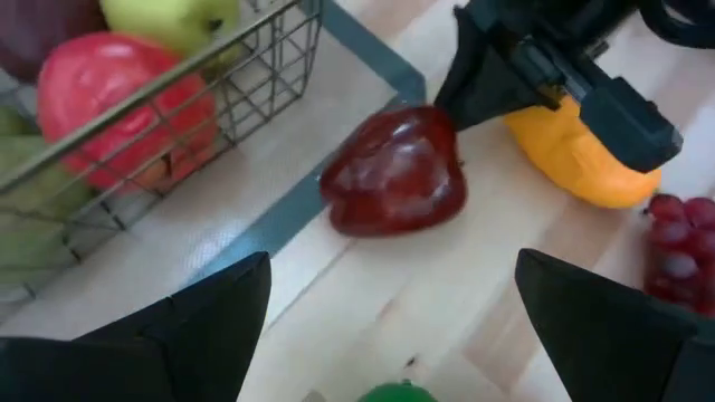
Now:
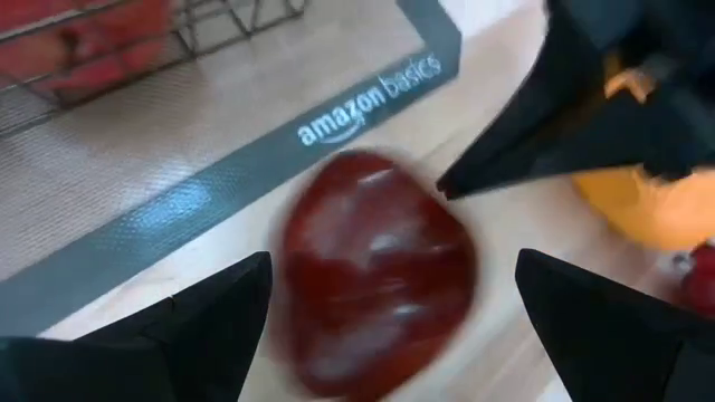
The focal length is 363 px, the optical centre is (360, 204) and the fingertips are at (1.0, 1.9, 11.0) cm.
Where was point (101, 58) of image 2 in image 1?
[182, 161]
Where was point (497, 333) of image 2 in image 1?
[491, 308]
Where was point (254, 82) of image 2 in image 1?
[278, 151]
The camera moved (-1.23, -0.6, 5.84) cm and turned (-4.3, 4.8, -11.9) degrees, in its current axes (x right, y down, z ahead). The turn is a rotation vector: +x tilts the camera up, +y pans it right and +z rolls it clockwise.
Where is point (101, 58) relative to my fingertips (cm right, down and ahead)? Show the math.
Same point in image 1: (182, 161)
Lens distortion: small
Without the rotation = (182, 161) rotated by (4.3, -4.8, 11.9) degrees = (156, 89)
Shift in x = 156 − 101 = 55 px
Pixels from centre = 156 − 360 = -204 px
Depth = (focal length × move right − pixels from centre × move ahead) / shift = (363 × (-1.23) − (-204) × 5.84) / 55 = (-446.49 − (-1191.36)) / 55 = 744.87 / 55 = 13.5 cm
Right of the camera ≈ -9.8 cm
Down from the camera ≈ -5.5 cm
From the fingertips = (right, down, depth) − fingertips = (-9.8, -5.5, 13.5) − (1.0, 1.9, 11.0) = (-10.8, -7.4, 2.5) cm
Between the fingers? no
